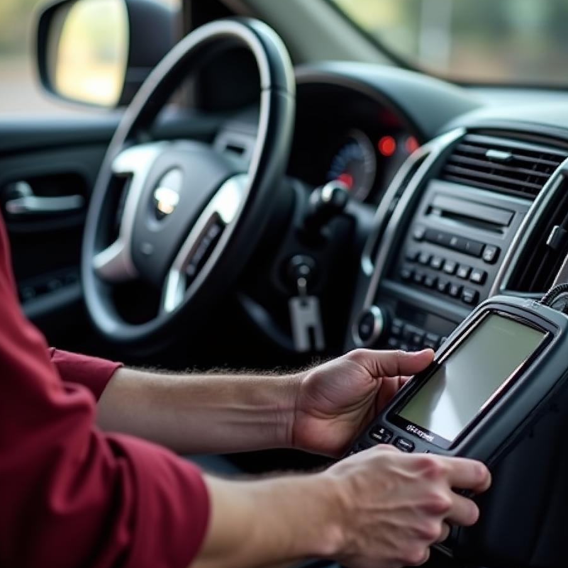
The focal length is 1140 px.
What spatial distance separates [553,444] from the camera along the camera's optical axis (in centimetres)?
140

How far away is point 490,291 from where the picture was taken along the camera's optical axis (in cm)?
153

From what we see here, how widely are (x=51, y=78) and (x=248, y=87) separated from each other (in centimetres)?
60

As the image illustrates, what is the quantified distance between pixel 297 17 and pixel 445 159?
2.45 ft

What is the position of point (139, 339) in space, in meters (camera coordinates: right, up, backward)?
(-0.24, -0.09, -1.89)

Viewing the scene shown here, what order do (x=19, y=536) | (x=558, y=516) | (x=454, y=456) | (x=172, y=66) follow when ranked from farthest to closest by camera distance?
(x=172, y=66) > (x=558, y=516) > (x=454, y=456) > (x=19, y=536)

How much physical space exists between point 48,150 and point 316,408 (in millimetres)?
1479

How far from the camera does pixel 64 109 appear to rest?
9.61 feet

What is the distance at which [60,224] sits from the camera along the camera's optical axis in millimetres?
2597

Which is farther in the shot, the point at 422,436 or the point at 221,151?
the point at 221,151

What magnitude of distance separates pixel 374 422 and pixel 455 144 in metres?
0.71

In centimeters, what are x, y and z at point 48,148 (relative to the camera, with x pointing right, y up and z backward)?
(-53, 31, -259)

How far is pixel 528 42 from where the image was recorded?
32.0 ft

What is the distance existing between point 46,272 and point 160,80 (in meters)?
0.65

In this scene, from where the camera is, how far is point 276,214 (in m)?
1.98

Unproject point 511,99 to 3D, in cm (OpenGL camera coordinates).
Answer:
(44, 36, -222)

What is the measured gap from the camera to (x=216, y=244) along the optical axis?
188 centimetres

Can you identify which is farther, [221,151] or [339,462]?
[221,151]

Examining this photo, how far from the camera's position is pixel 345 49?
243 centimetres

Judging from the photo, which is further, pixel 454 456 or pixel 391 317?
pixel 391 317

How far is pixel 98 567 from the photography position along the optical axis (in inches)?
33.3

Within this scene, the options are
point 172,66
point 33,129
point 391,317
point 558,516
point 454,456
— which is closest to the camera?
point 454,456

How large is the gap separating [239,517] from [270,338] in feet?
3.62
